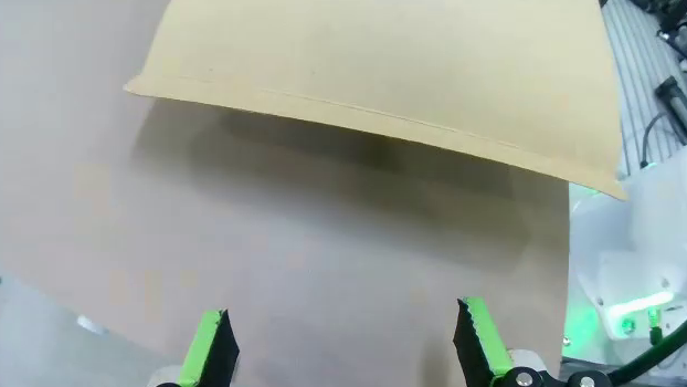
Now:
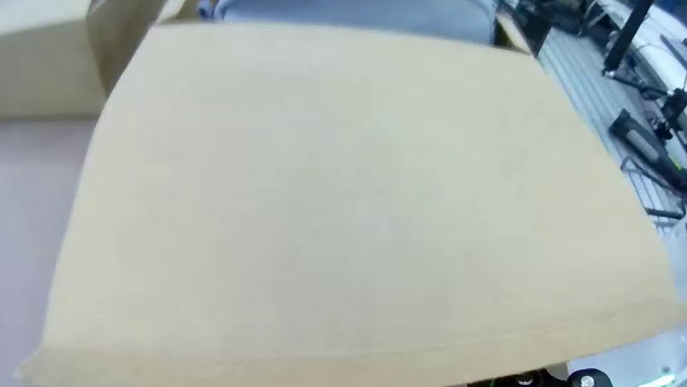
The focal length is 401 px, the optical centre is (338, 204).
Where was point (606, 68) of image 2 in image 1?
[662, 29]
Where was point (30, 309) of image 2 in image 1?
[97, 31]
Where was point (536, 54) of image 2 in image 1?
[600, 6]
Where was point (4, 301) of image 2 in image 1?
[75, 26]
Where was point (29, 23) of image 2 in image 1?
out of view
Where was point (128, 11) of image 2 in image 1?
out of view
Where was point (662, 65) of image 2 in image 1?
out of view
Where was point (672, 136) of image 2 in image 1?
out of view
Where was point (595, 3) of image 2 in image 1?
out of view
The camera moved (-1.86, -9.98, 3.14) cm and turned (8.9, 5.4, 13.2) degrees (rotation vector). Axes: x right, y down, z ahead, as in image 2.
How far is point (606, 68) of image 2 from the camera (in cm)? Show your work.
In image 1: (662, 29)
Lens distortion: too large to triangulate
Depth ≈ 51.8 cm
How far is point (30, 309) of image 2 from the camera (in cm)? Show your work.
In image 1: (97, 31)
Lens distortion: too large to triangulate
Depth ≈ 17.7 cm
